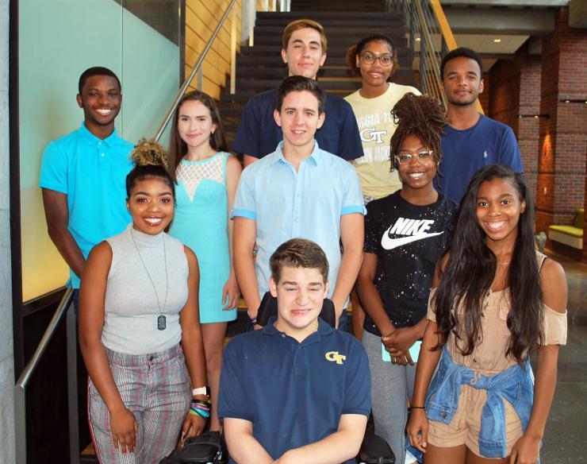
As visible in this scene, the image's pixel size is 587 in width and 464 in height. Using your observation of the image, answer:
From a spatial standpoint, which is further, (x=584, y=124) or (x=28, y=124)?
(x=584, y=124)

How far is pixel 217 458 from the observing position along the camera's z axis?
1876mm

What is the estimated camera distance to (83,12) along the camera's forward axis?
144 inches

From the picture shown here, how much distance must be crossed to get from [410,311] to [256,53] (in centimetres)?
650

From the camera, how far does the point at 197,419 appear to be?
7.52 feet

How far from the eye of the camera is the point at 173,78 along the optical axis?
5629 millimetres

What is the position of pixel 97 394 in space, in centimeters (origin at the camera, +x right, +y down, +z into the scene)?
(-69, 57, 212)

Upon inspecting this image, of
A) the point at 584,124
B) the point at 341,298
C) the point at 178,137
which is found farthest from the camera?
the point at 584,124

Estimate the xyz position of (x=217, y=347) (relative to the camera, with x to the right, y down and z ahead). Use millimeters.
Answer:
(-350, 533, 2781)

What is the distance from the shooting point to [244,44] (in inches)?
338

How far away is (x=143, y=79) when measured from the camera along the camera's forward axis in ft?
15.7

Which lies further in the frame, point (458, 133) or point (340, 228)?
point (458, 133)

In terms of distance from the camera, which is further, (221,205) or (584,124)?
(584,124)

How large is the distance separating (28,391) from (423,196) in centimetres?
198

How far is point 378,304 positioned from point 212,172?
3.13 ft

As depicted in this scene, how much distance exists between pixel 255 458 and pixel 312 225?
3.01ft

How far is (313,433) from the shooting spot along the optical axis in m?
1.86

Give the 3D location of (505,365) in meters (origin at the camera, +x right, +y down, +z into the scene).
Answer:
(0.72, 0.45, 2.03)

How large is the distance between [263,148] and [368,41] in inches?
36.6

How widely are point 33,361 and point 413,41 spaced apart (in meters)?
6.37

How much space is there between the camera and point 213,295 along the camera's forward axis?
8.93 feet

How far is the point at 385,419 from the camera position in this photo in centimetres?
242

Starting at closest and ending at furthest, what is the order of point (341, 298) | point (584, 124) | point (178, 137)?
point (341, 298)
point (178, 137)
point (584, 124)
